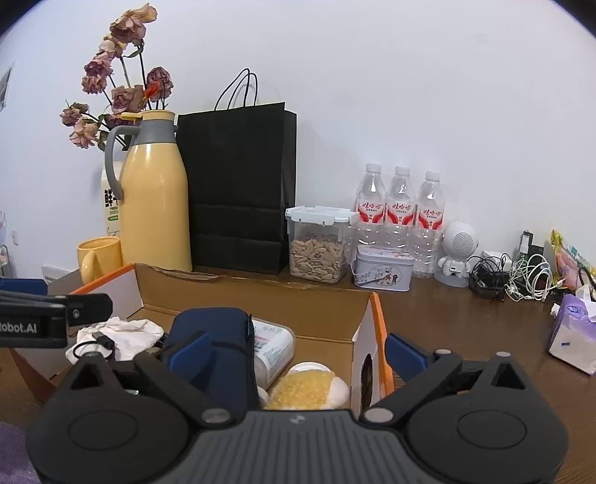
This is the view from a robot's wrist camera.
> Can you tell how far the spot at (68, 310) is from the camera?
approx. 4.4 in
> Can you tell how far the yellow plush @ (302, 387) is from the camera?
approx. 6.9 in
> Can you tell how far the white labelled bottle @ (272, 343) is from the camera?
approx. 9.7 in
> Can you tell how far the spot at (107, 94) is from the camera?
approx. 23.2 in
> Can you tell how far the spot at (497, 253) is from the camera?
approx. 20.0 in
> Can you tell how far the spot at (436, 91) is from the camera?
approx. 18.0 in
